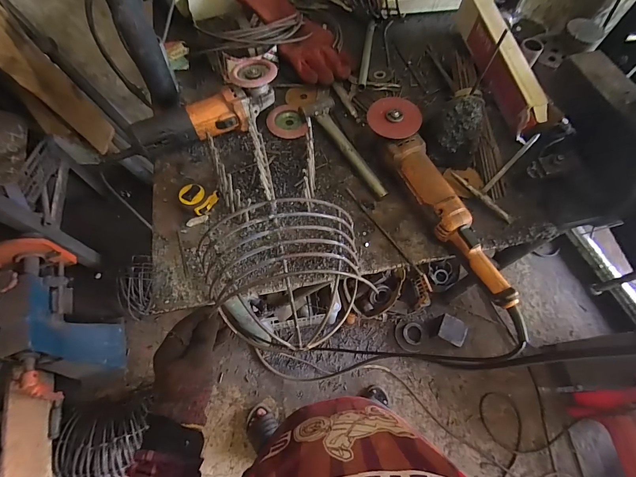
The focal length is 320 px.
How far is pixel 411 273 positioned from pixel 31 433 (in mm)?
1411

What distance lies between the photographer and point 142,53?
52.6cm

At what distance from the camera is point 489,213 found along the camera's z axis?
0.56 metres

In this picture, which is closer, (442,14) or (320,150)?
(320,150)

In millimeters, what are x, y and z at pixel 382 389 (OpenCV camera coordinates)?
(251, 589, 1228)

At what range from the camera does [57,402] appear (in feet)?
3.57

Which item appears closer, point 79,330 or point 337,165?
point 337,165

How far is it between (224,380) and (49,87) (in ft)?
3.62

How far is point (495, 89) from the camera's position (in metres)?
0.65

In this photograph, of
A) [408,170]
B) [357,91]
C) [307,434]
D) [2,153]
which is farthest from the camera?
[2,153]

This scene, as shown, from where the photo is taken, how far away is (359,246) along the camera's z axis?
20.75 inches

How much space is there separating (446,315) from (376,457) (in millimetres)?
1078

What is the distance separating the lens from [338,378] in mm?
1235

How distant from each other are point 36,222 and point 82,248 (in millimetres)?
253

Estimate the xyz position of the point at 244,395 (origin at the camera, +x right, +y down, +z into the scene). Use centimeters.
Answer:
(-28.2, 60.6, 121.6)

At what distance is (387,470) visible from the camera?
0.908ft

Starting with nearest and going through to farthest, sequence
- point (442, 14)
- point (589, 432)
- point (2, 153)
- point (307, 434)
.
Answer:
1. point (307, 434)
2. point (442, 14)
3. point (2, 153)
4. point (589, 432)

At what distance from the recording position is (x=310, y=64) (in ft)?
2.14

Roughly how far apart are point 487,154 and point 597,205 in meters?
0.19

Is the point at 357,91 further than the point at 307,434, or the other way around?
the point at 357,91

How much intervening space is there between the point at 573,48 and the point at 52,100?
1.28 metres

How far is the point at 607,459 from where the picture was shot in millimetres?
1128

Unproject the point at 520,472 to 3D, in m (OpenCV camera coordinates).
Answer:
(0.723, 0.835, 1.125)
